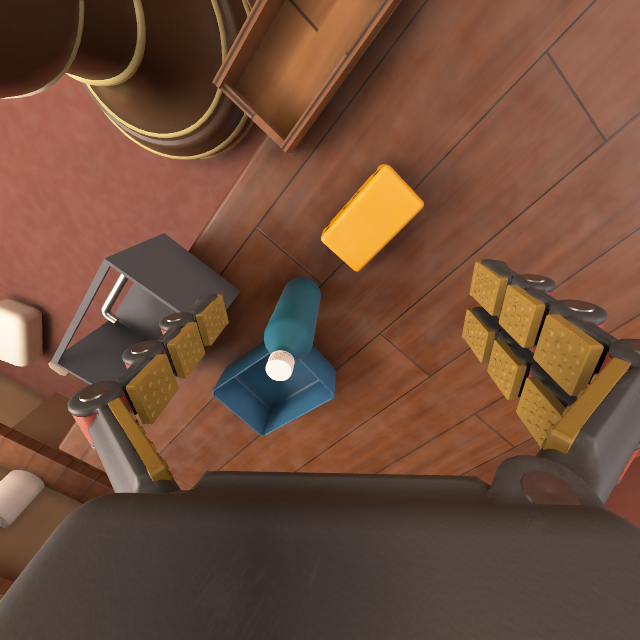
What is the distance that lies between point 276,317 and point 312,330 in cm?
4.6

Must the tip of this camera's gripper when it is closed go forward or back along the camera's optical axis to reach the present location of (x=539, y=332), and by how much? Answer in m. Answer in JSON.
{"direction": "back", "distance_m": 0.056}

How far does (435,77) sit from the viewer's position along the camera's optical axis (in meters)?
0.349

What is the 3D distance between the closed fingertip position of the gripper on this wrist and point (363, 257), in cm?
25.0

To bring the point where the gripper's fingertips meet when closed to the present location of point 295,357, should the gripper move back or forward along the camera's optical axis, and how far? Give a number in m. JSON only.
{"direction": "forward", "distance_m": 0.175}

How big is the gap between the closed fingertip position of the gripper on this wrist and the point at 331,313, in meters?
0.334

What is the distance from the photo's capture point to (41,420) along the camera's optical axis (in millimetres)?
1413

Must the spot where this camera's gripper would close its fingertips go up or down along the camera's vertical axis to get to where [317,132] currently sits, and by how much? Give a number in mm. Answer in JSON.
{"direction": "up", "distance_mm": 227}

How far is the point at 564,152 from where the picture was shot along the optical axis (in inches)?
14.71

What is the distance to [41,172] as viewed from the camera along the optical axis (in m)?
1.178

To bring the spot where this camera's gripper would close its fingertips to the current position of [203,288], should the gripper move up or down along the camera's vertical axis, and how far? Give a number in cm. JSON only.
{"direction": "up", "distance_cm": 3.6}

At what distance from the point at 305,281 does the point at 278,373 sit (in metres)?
0.183

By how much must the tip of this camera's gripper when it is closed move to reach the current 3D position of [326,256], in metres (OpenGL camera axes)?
(-0.003, 0.087, -0.289)

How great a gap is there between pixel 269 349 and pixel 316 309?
10.0cm

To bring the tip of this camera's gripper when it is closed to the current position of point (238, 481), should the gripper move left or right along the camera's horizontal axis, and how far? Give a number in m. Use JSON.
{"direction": "left", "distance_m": 0.027}

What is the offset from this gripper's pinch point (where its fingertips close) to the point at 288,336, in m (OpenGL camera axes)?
(-0.048, -0.027, -0.171)

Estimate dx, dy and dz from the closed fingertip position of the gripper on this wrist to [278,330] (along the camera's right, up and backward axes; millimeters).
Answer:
(-59, -21, -176)

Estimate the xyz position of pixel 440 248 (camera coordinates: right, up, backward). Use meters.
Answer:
(0.174, 0.103, -0.439)

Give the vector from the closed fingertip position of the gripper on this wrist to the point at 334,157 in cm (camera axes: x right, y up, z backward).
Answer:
(0.6, 20.2, -22.6)

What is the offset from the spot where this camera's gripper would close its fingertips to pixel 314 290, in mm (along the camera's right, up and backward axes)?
(-21, 35, -282)
